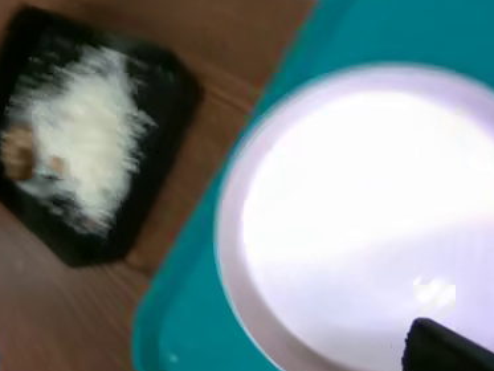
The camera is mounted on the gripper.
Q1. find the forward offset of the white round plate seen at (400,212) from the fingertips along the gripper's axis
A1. I'd say 14.1 centimeters.

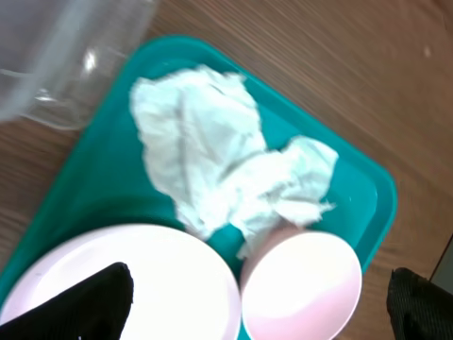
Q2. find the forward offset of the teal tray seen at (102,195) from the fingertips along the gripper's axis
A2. I'd say 14.3 centimeters.

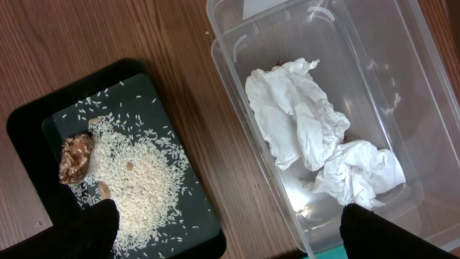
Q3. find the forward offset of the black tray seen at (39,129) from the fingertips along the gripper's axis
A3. I'd say 20.9 centimeters.

